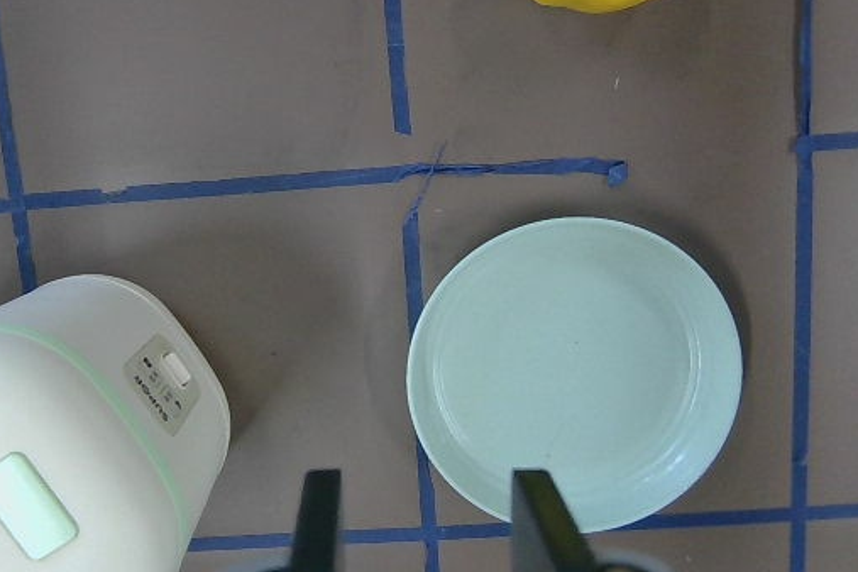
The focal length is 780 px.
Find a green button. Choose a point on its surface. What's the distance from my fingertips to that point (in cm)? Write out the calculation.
Where the fingertips would meet: pixel (427, 522), depth ≈ 16.0 cm
Green button: pixel (12, 488), depth ≈ 32.3 cm
Ahead = object depth - fingertip depth = 32.3 - 16.0 = 16.3 cm
Right of the fingertips ≈ -16.0 cm
Down from the fingertips ≈ 4.8 cm
Distance = √(ahead² + right² + down²) = √(16.3² + (-16.0)² + 4.8²) = 23.3 cm
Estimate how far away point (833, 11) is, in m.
0.454
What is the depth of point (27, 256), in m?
0.498
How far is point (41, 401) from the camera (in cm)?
32.9
